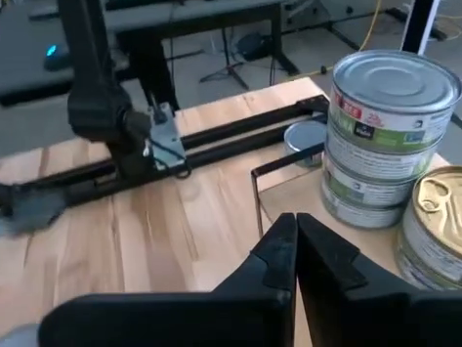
The green-labelled tin at (396, 94) has a width of 0.077 meters.
